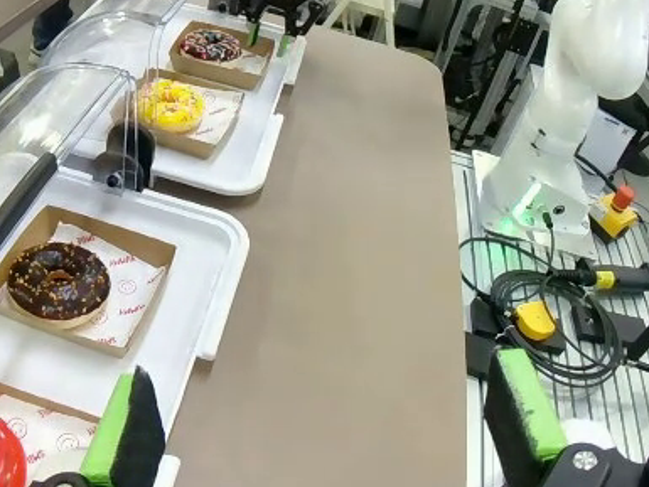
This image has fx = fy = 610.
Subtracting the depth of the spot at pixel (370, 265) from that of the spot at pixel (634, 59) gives 11.7 centimetres.
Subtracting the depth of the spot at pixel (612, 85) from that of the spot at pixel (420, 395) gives -25.9 centimetres.
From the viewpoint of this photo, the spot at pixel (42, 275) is 50.1 centimetres away.
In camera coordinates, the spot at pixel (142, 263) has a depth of 57.4 centimetres.
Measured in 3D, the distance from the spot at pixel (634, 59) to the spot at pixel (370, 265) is 51.2 centimetres.
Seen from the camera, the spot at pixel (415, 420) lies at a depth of 54.7 centimetres.
